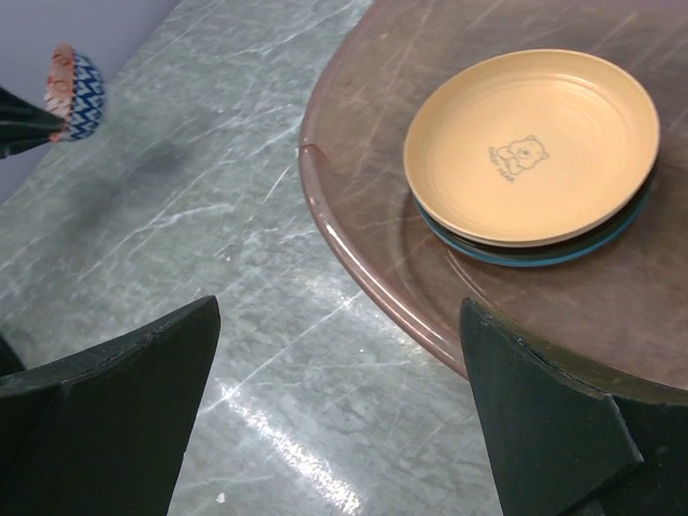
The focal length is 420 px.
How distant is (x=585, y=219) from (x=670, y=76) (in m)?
0.209

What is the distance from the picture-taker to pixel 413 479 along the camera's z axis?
0.329m

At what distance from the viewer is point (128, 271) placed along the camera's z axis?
54.3cm

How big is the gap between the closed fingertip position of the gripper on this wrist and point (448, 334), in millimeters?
82

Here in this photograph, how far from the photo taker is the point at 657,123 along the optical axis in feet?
1.033

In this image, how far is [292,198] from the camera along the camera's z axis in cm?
49.8

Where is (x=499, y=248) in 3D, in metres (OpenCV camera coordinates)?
(0.120, -0.006, 0.345)

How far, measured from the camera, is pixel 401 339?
0.381 m

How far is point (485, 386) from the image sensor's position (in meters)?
0.124

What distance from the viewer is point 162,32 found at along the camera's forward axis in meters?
0.792

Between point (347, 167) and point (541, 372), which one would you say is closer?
point (541, 372)

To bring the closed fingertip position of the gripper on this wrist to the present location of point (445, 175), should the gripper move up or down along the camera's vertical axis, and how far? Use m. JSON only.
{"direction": "up", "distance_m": 0.091}

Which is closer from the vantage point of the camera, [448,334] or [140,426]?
[140,426]

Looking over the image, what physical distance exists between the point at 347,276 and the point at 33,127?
0.422 m

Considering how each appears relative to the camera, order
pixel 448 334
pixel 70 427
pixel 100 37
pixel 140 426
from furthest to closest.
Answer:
pixel 100 37 > pixel 448 334 > pixel 140 426 > pixel 70 427

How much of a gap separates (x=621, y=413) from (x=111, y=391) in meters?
0.091

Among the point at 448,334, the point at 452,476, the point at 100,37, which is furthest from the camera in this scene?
the point at 100,37

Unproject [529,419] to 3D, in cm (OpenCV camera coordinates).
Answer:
(3.9, 3.6, 9.2)

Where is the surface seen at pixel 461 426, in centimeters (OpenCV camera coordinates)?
(8.7, 13.5, 33.4)

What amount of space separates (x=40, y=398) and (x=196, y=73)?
0.731 metres

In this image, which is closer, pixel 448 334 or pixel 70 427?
pixel 70 427

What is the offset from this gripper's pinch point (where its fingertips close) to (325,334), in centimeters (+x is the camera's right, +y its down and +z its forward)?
(-2.1, 5.8, 26.0)

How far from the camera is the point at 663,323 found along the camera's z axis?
0.315 metres

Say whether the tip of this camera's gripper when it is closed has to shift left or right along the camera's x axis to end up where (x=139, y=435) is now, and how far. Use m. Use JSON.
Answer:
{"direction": "left", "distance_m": 0.044}

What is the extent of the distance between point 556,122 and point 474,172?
8.3 centimetres

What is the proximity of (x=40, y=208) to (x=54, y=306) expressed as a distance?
0.216 metres

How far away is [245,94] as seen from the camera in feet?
2.026
